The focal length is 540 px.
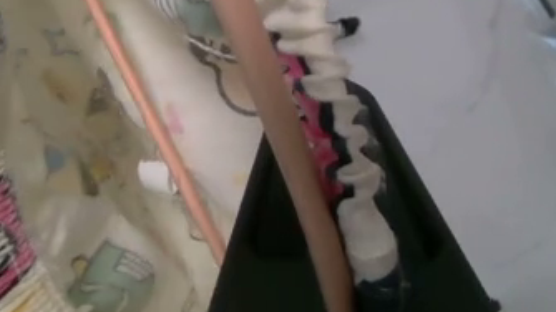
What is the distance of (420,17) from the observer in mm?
1368

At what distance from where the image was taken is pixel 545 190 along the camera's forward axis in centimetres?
130.1

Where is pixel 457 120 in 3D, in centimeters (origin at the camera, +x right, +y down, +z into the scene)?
(43.2, -8.8, 130.6)

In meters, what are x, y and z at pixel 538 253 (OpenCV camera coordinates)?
(0.593, 0.220, 1.253)

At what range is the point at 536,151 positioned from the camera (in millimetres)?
1324

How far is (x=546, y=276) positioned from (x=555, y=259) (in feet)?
0.151

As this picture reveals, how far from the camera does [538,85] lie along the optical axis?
4.532 feet

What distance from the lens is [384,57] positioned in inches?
51.49

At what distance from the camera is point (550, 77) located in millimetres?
1395

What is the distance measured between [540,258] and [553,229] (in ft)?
0.263

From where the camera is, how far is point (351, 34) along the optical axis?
51.40 inches

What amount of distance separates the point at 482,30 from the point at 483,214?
1.608 feet

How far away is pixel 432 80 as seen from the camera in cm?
132.1

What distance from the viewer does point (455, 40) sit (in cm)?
137.1

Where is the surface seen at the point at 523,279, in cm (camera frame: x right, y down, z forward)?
(54.5, 27.3, 122.7)
